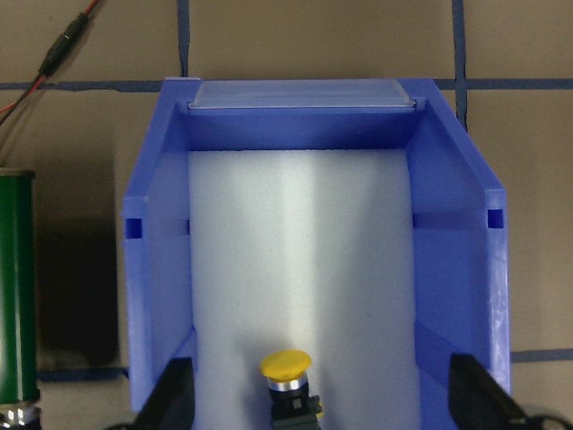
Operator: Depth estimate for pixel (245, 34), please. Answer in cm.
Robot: 35.9cm, roughly.
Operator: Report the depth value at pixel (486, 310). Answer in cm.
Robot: About 23.1cm.
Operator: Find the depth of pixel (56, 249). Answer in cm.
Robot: About 35.0cm from the camera.
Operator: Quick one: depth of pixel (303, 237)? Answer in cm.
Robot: Around 33.0cm.
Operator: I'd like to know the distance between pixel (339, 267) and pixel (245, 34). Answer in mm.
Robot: I get 211mm.
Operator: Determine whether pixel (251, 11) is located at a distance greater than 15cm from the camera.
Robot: Yep
